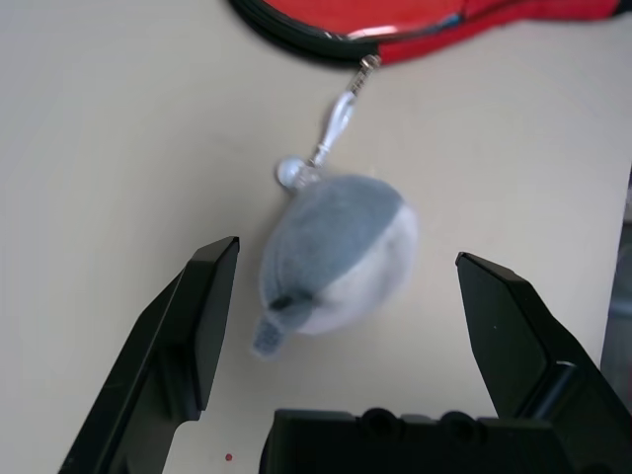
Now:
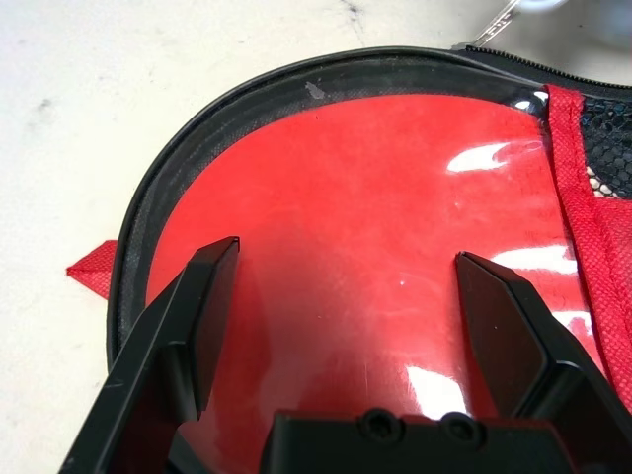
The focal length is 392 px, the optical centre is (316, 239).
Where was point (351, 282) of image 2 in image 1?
out of view
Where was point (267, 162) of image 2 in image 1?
out of view
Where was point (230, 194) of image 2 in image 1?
out of view
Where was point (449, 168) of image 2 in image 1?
out of view
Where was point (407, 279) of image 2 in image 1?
out of view
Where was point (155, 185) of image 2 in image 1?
out of view
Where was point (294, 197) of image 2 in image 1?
out of view
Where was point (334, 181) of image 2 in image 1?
out of view
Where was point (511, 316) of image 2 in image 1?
on the gripper
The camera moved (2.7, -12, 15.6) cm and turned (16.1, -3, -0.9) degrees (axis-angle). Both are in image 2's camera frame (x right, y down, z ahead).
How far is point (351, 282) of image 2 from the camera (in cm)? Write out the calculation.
In image 1: out of view, so can't triangulate
Depth ≈ 12.8 cm
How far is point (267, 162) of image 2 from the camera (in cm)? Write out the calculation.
In image 1: out of view, so can't triangulate
Depth ≈ 14.6 cm
